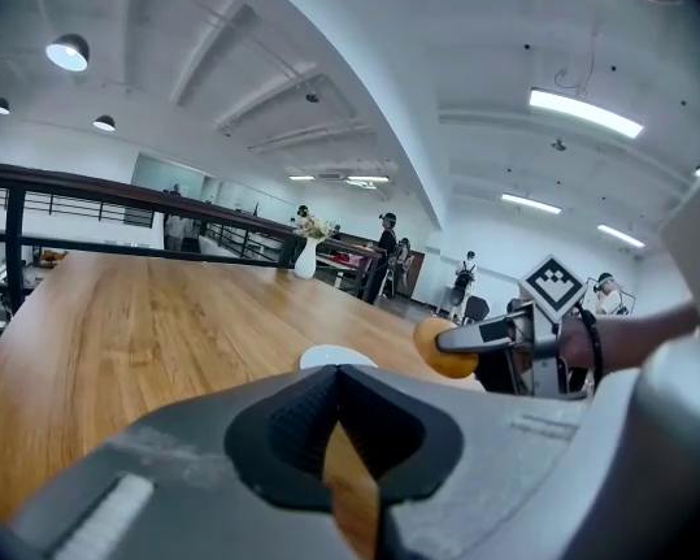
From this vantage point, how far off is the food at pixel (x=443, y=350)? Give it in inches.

Roughly 8.5 in.

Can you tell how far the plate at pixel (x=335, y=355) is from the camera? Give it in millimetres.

Roughly 375 mm.

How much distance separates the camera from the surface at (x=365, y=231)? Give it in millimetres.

Roughly 5396 mm.

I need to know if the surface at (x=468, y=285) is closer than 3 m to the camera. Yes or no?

No.

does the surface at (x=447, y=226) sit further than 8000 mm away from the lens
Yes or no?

No.

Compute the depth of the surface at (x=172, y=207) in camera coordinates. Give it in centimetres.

Roughly 52.6 cm.

